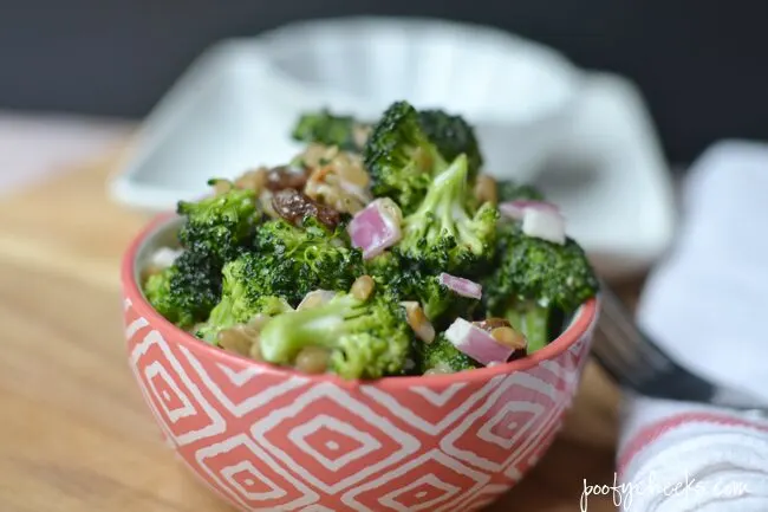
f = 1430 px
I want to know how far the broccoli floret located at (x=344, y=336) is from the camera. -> 33.5 centimeters
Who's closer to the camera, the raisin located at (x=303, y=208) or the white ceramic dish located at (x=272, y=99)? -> the raisin
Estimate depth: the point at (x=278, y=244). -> 35.6 centimeters
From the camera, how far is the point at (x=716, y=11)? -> 66.2 centimeters
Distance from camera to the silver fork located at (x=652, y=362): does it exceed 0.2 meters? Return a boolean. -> true
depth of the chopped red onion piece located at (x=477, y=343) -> 34.8 centimeters
